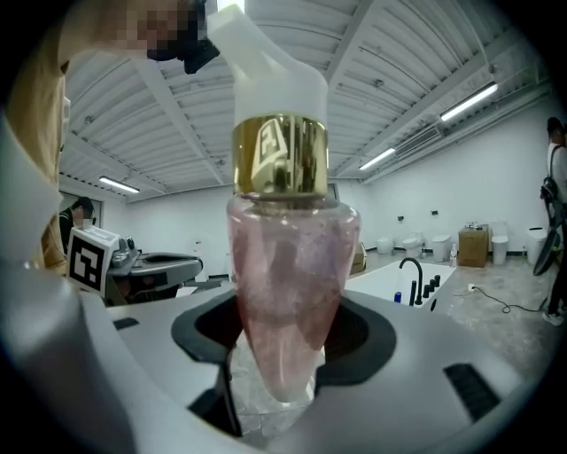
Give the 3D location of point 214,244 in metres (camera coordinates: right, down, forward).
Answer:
(-1.970, 0.599, 3.521)

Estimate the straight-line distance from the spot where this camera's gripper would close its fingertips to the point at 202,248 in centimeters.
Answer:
407.7

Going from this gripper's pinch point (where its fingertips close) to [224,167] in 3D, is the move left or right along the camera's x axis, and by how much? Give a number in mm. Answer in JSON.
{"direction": "left", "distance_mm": 1461}

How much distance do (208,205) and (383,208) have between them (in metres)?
5.499

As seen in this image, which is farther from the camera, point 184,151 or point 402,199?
point 402,199

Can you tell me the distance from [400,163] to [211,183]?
524.3cm

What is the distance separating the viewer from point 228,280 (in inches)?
130.03

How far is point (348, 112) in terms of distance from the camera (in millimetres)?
1643

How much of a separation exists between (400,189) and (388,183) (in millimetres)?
481

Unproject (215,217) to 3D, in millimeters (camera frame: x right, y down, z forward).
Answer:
(-1968, -159, 3589)

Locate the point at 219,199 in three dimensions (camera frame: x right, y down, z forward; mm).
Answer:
(-1894, -679, 3643)

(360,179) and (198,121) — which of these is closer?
(198,121)

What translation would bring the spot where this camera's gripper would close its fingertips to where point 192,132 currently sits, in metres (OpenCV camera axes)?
(-1.395, -1.442, 1.467)

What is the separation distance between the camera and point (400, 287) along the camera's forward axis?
1216 millimetres

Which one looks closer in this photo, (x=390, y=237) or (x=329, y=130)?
(x=329, y=130)

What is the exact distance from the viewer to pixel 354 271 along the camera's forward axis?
8.521ft

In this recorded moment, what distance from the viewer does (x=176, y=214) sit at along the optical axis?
3431 millimetres

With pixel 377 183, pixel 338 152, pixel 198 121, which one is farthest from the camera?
pixel 377 183

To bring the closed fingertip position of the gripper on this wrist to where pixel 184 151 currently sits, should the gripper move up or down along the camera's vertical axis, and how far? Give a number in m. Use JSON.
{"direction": "up", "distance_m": 1.430}

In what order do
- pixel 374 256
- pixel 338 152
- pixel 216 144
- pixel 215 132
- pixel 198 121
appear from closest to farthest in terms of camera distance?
pixel 198 121 → pixel 215 132 → pixel 216 144 → pixel 338 152 → pixel 374 256

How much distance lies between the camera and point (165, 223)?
11.035ft

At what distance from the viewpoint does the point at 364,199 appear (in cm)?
421.9

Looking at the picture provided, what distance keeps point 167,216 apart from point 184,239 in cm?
97.1

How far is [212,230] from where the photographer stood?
11.611ft

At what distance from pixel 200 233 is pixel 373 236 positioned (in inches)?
218.27

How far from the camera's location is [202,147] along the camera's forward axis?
1998 mm

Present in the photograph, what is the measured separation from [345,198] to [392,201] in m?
1.514
